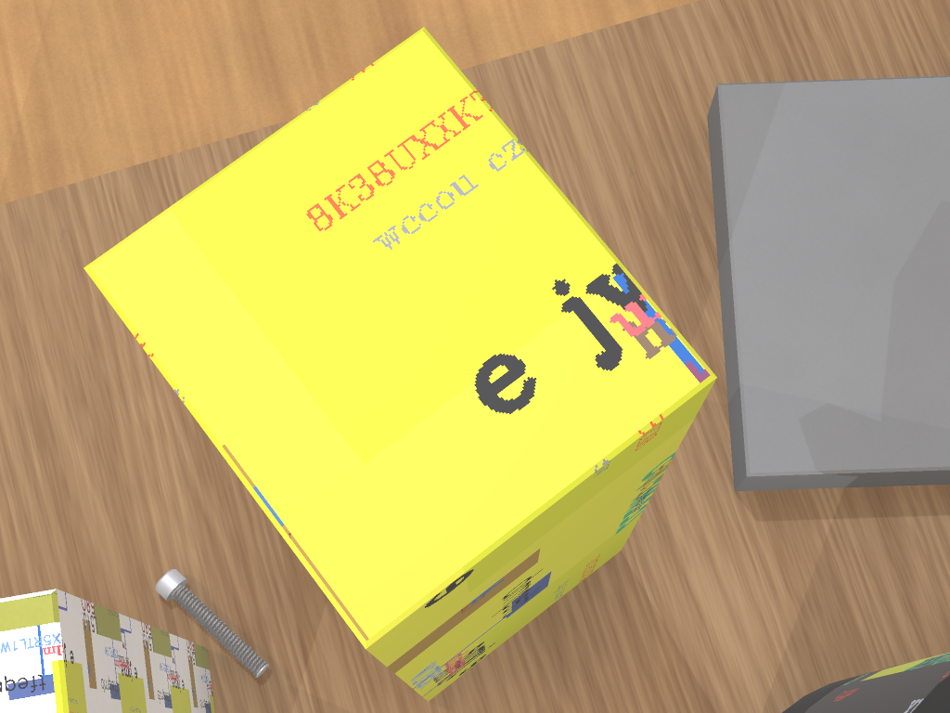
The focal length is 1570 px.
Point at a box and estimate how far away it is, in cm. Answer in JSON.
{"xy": [414, 360], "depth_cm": 23.8}
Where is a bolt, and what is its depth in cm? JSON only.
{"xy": [209, 620], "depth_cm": 42.0}
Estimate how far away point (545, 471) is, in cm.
23.3
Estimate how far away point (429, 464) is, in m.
0.233
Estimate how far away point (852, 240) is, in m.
0.425
